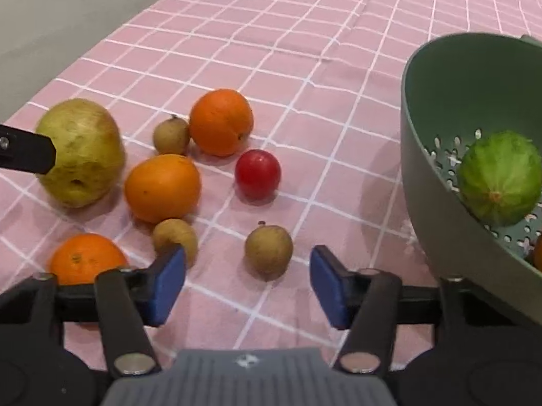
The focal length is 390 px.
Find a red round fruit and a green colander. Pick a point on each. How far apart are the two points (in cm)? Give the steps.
Red round fruit: pixel (258, 171), depth ≈ 21.9 cm
Green colander: pixel (466, 85), depth ≈ 23.2 cm
Gap across the image ≈ 15.6 cm
Depth gap = 23.2 − 21.9 = 1.3 cm
Straight-line distance = √(gap across the image² + depth gap²) = √(15.6² + 1.3²) = 15.7 cm
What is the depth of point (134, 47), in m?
0.377
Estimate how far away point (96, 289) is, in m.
0.086
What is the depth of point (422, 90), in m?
0.209
